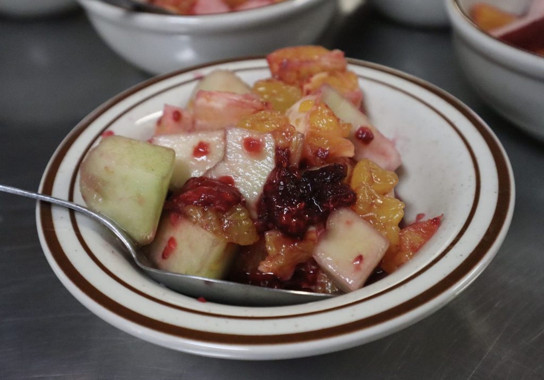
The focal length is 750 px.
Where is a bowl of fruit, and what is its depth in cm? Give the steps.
Position in the image: (278, 202)
Edges: (40, 216), (513, 189)
Size in the image = √((513 - 40)² + (216 - 189)²) = 474 px
Actual size ≈ 16.3 cm
Depth = focal length · actual size / size in the image = 750 · 16.3 / 474 = 25.8 cm
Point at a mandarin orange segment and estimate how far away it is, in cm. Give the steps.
Position in the image: (303, 63)
Edges: (269, 66), (345, 59)
Size in the image = √((345 - 269)² + (66 - 59)²) = 76 px
Actual size ≈ 3.1 cm
Depth = focal length · actual size / size in the image = 750 · 3.1 / 76 = 30.6 cm
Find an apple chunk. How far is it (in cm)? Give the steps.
Position in the image: (127, 183)
Edges: (107, 137), (152, 239)
Size in the image = √((152 - 107)² + (239 - 137)²) = 111 px
Actual size ≈ 3.8 cm
Depth = focal length · actual size / size in the image = 750 · 3.8 / 111 = 25.7 cm
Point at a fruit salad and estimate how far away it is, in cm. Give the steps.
Position in the image: (262, 182)
Edges: (80, 171), (439, 217)
Size in the image = √((439 - 80)² + (217 - 171)²) = 362 px
Actual size ≈ 12.6 cm
Depth = focal length · actual size / size in the image = 750 · 12.6 / 362 = 26.1 cm
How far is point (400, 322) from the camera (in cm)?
20.9
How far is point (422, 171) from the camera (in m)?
0.285
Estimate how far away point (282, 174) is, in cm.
25.8
